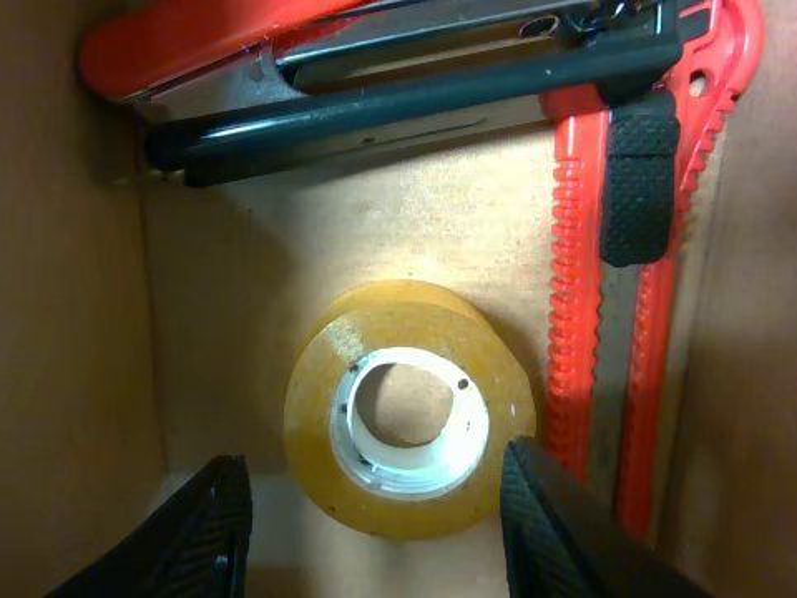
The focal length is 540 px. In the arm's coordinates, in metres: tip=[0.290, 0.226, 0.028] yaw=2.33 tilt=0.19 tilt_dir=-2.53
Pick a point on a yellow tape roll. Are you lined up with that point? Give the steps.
Yellow tape roll: at (409, 492)
Going straight down, the gripper lands at: (361, 427)
Gap right in the picture ~ 0.010 m
Gap up in the picture ~ -0.011 m
Picture right, in the arm's axes = (cos(yaw), sin(yaw)) = (cos(2.33), sin(2.33)) = (-0.688, 0.725)
Picture up, in the arm's axes = (-sin(yaw), cos(yaw)) = (-0.725, -0.688)
Move = gap right * picture right + gap up * picture up = 0.010 * (-0.688, 0.725) + (-0.011) * (-0.725, -0.688) = (0.001, 0.015) m
New position = tip + move = (0.290, 0.226) + (0.001, 0.015) = (0.291, 0.241) m
Distance to move = sqrt(0.001**2 + 0.015**2) = 0.015 m
Lined up (within 0.02 m)? 0.015 < 0.02, so yes
